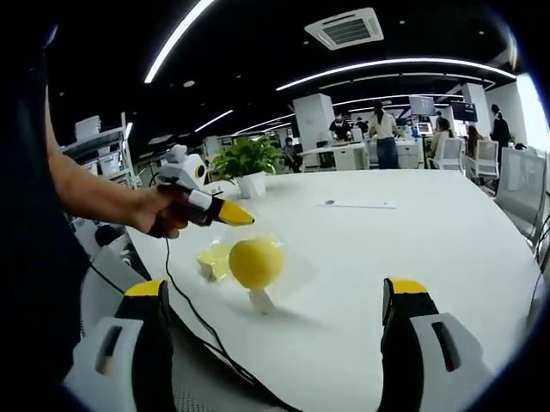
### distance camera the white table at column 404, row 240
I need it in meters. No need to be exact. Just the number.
0.3

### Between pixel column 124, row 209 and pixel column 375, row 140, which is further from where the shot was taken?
pixel column 375, row 140

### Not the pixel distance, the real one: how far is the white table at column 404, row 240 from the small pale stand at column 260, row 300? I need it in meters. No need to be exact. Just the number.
0.3

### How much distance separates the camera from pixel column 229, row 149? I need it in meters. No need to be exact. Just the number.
0.9

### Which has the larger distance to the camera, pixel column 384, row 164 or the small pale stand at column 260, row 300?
pixel column 384, row 164

